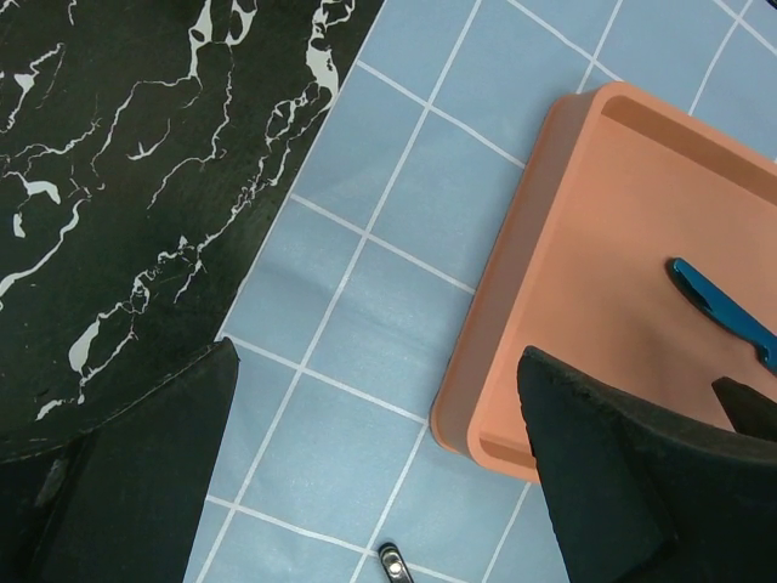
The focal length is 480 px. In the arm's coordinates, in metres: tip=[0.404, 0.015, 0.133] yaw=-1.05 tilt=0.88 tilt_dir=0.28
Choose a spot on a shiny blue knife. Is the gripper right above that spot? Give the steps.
Shiny blue knife: pixel (697, 288)
Where the gripper would land: (319, 323)
Error right in the image ≈ 0.234 m
Error up in the image ≈ 0.020 m
Image right, in the arm's axes = (cos(yaw), sin(yaw)) = (cos(-1.05), sin(-1.05)) = (0.498, -0.867)
Image up, in the arm's axes = (-sin(yaw), cos(yaw)) = (0.867, 0.498)
Move = error right * image right + error up * image up = 0.234 * (0.498, -0.867) + 0.020 * (0.867, 0.498) = (0.134, -0.193) m
Target = tip + move = (0.404, 0.015) + (0.134, -0.193) = (0.538, -0.178) m
Length of the move = sqrt(0.134^2 + (-0.193)^2) = 0.235 m
Lined up (within 0.02 m)? 0.235 >= 0.02, so no
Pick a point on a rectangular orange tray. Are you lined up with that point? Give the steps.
Rectangular orange tray: pixel (633, 185)
Where the gripper would land: (319, 323)
Error right in the image ≈ 0.190 m
Error up in the image ≈ 0.084 m
Image right, in the arm's axes = (cos(yaw), sin(yaw)) = (cos(-1.05), sin(-1.05)) = (0.498, -0.867)
Image up, in the arm's axes = (-sin(yaw), cos(yaw)) = (0.867, 0.498)
Move = error right * image right + error up * image up = 0.190 * (0.498, -0.867) + 0.084 * (0.867, 0.498) = (0.167, -0.123) m
Target = tip + move = (0.404, 0.015) + (0.167, -0.123) = (0.571, -0.108) m
Length of the move = sqrt(0.167^2 + (-0.123)^2) = 0.207 m
Lined up (within 0.02 m)? 0.207 >= 0.02, so no
